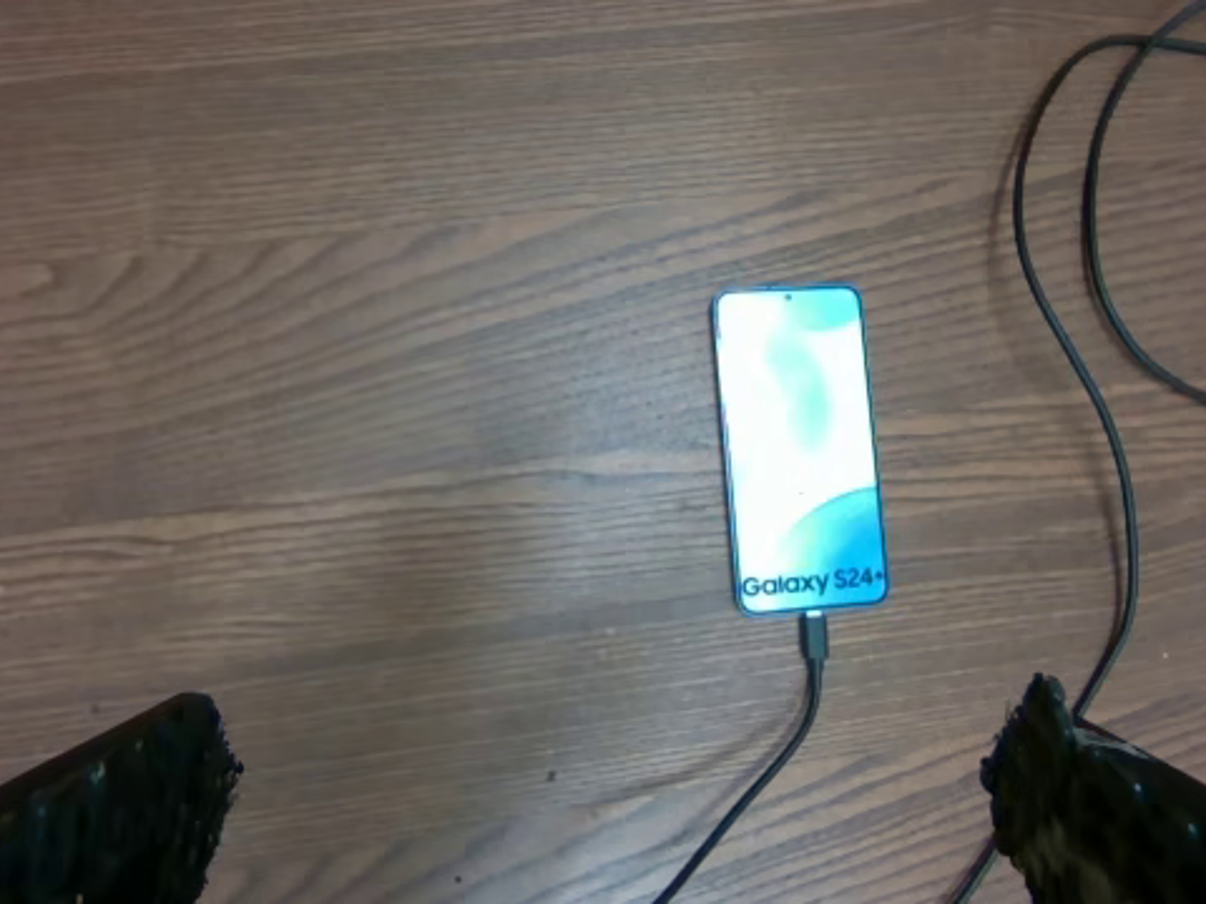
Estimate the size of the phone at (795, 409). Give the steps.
Physical size: about 15.5 cm
Edges: (785, 291), (814, 608)
Size in pixels = sqrt((814 - 785)^2 + (608 - 291)^2) = 318 px
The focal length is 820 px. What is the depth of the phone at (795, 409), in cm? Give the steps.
Depth = focal length * physical size / size in pixels = 820 * 15.5 / 318 = 40.0 cm
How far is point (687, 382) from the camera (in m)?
0.40
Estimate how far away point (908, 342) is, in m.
0.42
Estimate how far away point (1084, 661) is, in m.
0.41
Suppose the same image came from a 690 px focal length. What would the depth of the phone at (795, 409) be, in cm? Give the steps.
Depth = focal length * physical size / size in pixels = 690 * 15.5 / 318 = 33.6 cm
